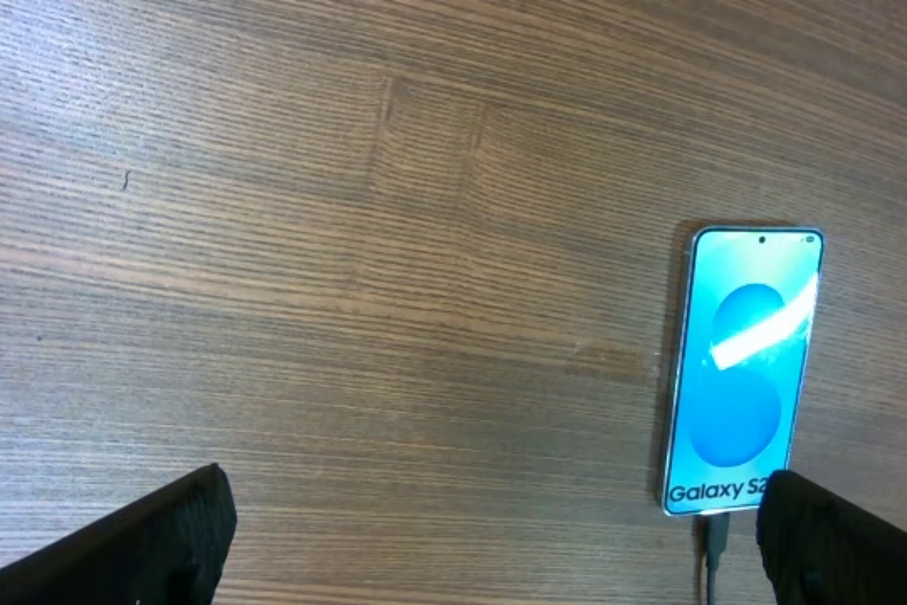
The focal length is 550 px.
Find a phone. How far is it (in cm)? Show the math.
Position in the image: (756, 263)
Edge pixels: (716, 512), (761, 228)
Size in the image = √((761 − 716)² + (512 − 228)²) = 288 px
Physical size ≈ 14.4 cm
Distance from the camera = focal length × physical size / size in the image = 550 × 14.4 / 288 = 27.5 cm
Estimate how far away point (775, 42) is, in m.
0.238
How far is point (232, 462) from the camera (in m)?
0.225
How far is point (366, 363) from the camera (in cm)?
22.9
